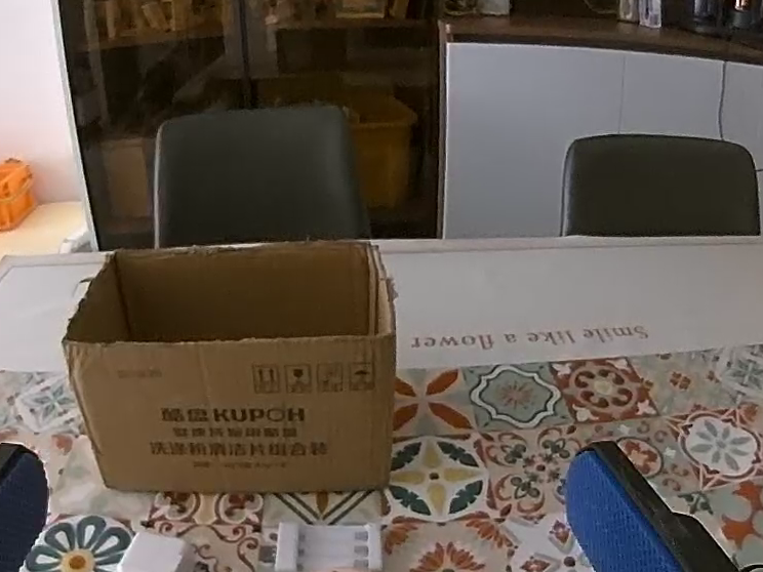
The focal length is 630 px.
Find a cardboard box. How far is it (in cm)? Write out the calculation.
Location: (219, 370)
Endpoints: (70, 376), (394, 364)
Size in the image = √((394 − 70)² + (376 − 364)²) = 324 px
Actual size ≈ 22.6 cm
Distance = focal length × actual size ÷ size in the image = 630 × 22.6 ÷ 324 = 43.9 cm
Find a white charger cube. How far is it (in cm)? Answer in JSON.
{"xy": [156, 565], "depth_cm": 38.8}
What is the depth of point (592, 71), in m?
1.163
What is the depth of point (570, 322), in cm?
67.1
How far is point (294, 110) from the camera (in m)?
1.156
